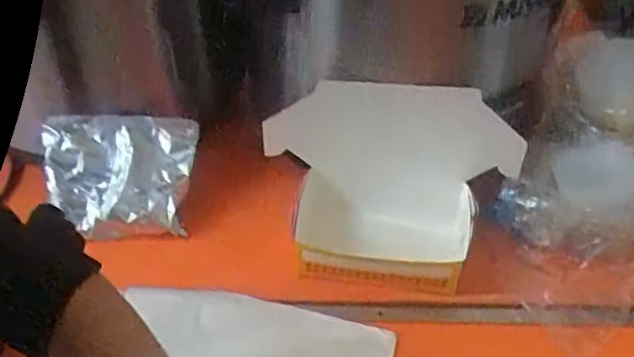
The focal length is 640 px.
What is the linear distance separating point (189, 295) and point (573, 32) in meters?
0.567

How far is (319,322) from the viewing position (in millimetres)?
640

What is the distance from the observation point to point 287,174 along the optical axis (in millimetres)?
736

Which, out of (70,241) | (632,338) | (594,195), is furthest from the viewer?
(594,195)

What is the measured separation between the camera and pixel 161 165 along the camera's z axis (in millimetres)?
726

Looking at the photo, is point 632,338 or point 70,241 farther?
point 632,338

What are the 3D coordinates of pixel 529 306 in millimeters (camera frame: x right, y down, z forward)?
(222, 133, 672)

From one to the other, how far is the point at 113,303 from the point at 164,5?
399 millimetres

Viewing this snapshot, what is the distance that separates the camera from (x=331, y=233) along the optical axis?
2.500 ft

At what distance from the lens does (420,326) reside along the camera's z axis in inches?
26.15

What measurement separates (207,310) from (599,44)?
59.1cm

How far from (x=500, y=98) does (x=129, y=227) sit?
1.423 ft

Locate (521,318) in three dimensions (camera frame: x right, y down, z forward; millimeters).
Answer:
(211, 144, 664)

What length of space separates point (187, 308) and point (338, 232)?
8.00 inches

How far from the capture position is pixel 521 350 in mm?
639

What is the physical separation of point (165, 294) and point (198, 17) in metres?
0.300

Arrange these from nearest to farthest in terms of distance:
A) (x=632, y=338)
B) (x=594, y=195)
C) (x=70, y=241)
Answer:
(x=70, y=241) → (x=632, y=338) → (x=594, y=195)

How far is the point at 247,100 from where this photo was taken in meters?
0.764

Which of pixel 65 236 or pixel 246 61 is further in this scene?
pixel 246 61

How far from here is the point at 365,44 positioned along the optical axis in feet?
2.203

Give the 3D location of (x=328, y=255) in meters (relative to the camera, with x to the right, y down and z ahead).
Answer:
(0.012, 0.079, 0.660)

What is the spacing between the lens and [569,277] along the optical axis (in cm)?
66.9

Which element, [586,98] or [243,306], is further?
[586,98]
